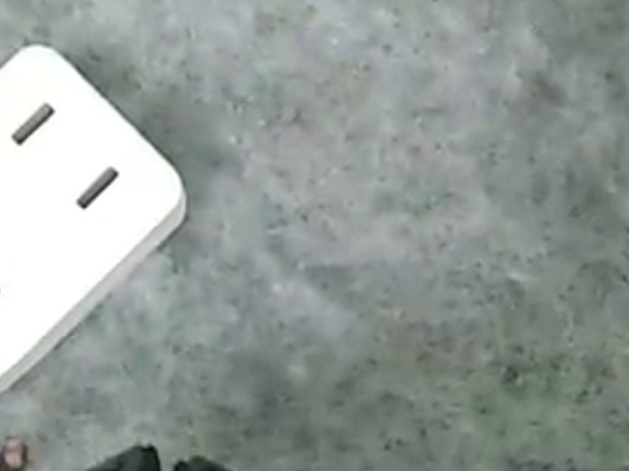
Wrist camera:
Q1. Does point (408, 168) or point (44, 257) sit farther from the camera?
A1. Point (408, 168).

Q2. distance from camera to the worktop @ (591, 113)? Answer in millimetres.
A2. 172 mm.

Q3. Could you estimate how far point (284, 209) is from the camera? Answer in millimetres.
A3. 162 mm.

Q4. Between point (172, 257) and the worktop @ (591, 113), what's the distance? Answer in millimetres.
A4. 71 mm.

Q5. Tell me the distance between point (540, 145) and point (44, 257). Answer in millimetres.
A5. 81 mm.

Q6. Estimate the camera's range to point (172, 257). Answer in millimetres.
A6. 158 mm.

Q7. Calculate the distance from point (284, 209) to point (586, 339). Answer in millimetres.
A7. 51 mm.

